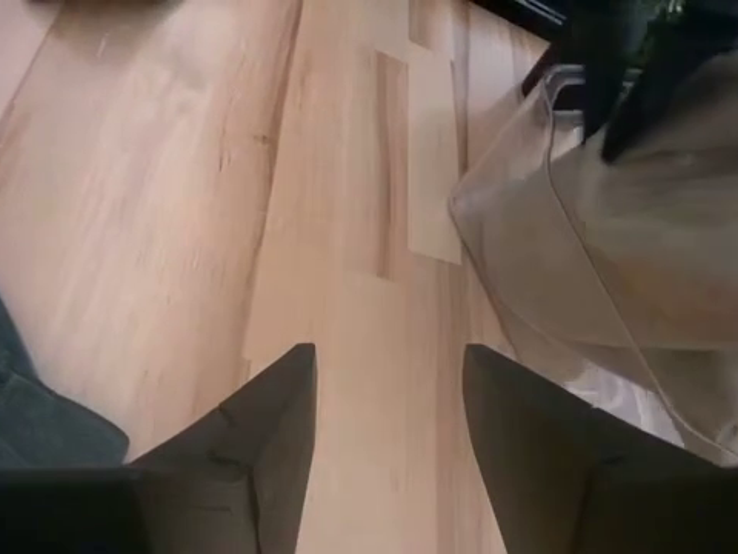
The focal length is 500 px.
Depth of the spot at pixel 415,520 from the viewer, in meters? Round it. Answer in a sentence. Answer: In camera coordinates, the spot at pixel 415,520 has a depth of 0.25 m.
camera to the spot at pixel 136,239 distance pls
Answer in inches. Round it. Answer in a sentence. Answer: From where the picture was taken, the spot at pixel 136,239 is about 9 in away.
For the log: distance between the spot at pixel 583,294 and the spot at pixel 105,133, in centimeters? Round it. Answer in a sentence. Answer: The actual distance between the spot at pixel 583,294 and the spot at pixel 105,133 is close to 27 cm.
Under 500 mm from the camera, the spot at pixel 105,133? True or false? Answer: true
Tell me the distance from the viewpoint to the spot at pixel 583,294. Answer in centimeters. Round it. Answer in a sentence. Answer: The camera sees the spot at pixel 583,294 at a depth of 28 cm.
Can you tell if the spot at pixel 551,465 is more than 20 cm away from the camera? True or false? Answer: false
